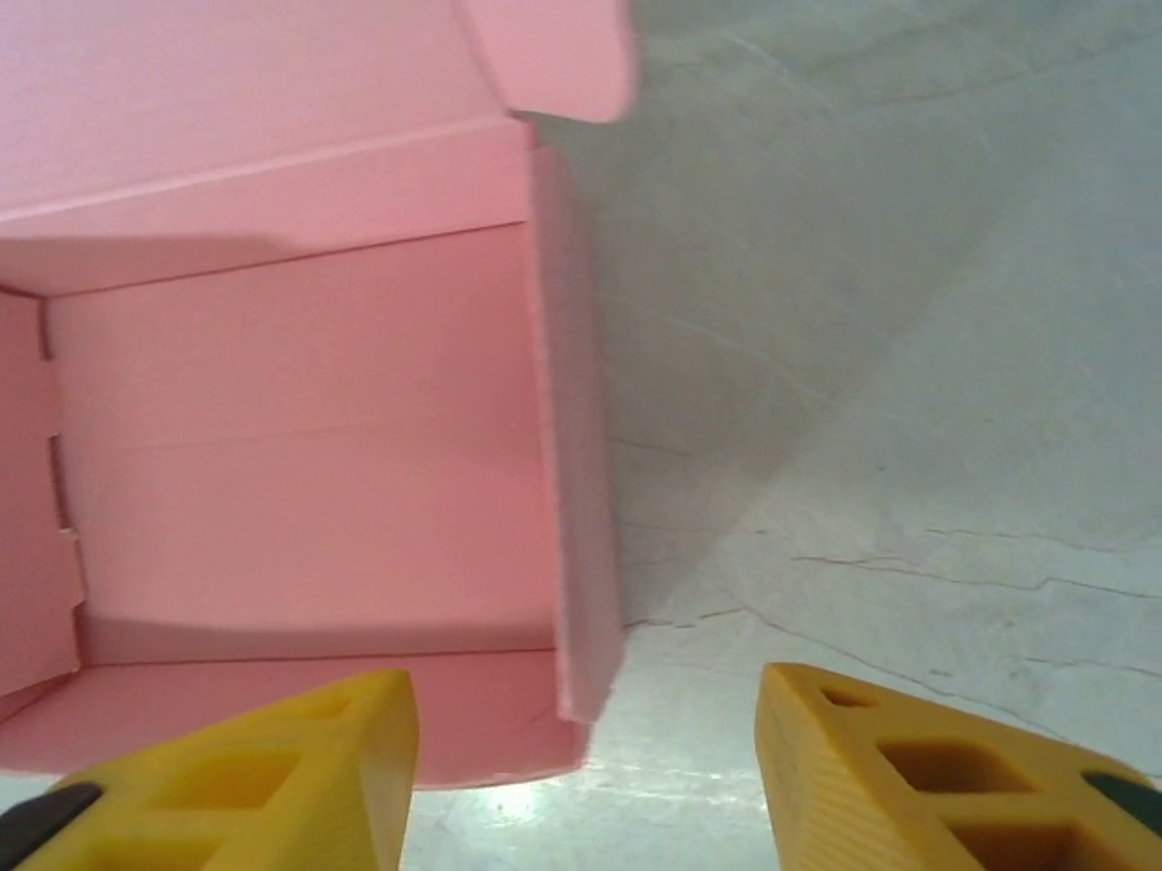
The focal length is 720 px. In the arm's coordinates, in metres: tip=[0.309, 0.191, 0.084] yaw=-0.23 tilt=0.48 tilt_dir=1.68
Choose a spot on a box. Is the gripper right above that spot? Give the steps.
Box: pixel (304, 440)
Going straight down, the gripper lands at: (636, 588)
Offset right in the picture ≈ -0.082 m
Offset up in the picture ≈ 0.035 m
Picture right, in the arm's axes = (cos(yaw), sin(yaw)) = (cos(-0.23), sin(-0.23)) = (0.974, -0.228)
Picture up, in the arm's axes = (-sin(yaw), cos(yaw)) = (0.228, 0.974)
Move = offset right × picture right + offset up × picture up = -0.082 × (0.974, -0.228) + 0.035 × (0.228, 0.974) = (-0.072, 0.053) m
Target = tip + move = (0.309, 0.191) + (-0.072, 0.053) = (0.237, 0.244) m
Distance to move = √((-0.072)² + 0.053²) = 0.089 m
Lined up (within 0.02 m)? 0.089 ≥ 0.02, so no
